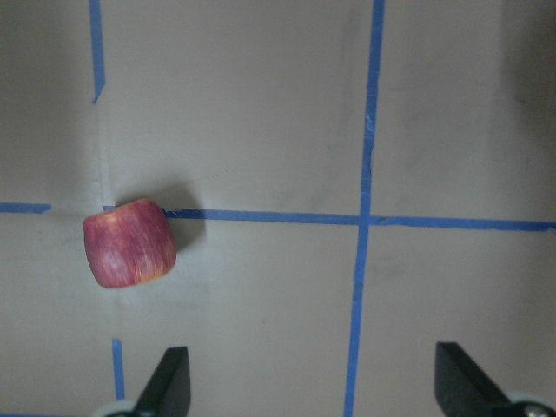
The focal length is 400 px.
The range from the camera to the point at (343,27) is 34 centimeters.
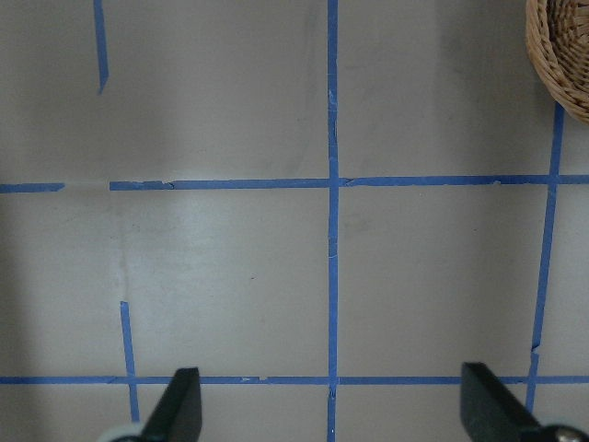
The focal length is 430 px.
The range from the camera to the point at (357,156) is 46 centimeters.
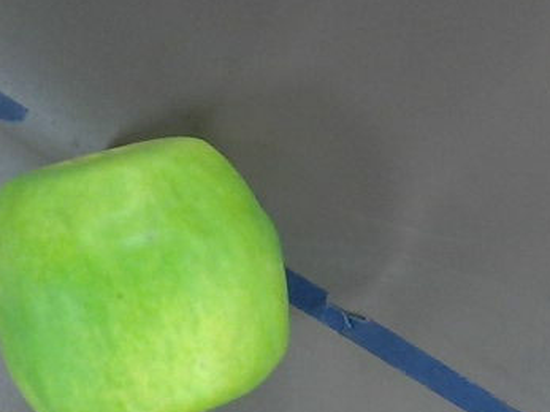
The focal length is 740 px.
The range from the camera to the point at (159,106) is 23 centimeters.
